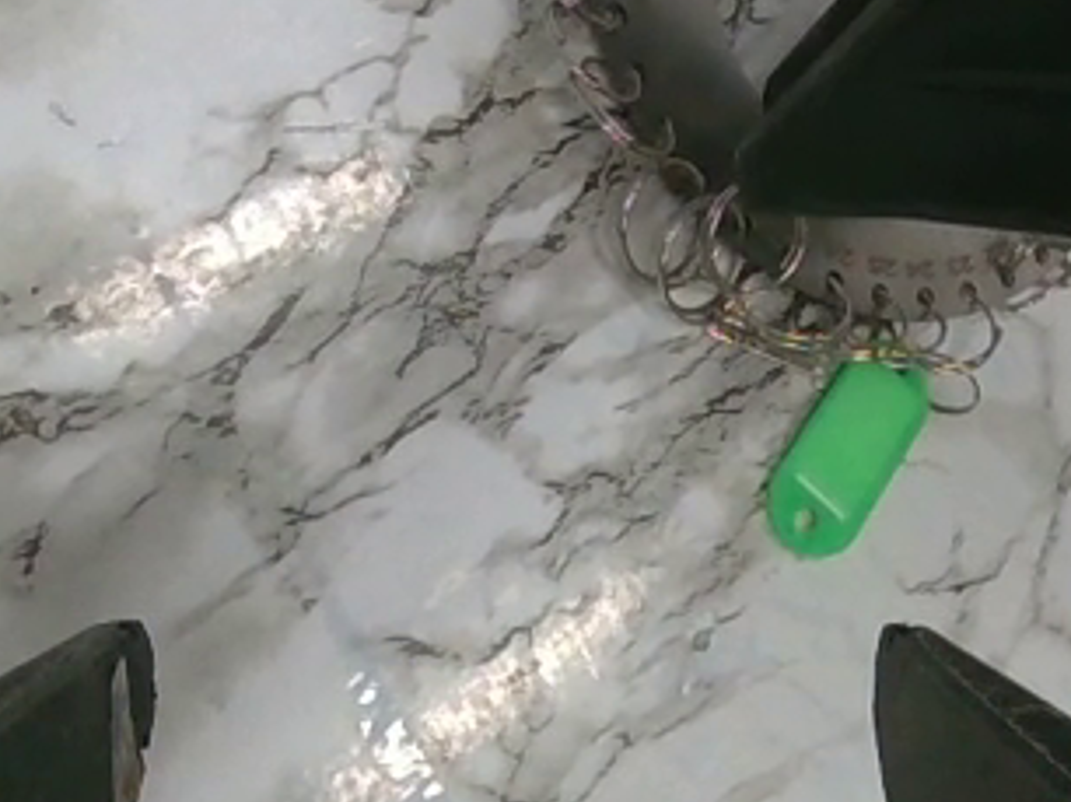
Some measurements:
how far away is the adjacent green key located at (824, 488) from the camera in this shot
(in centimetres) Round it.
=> approximately 27 centimetres
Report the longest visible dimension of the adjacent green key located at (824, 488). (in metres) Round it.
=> approximately 0.04 metres
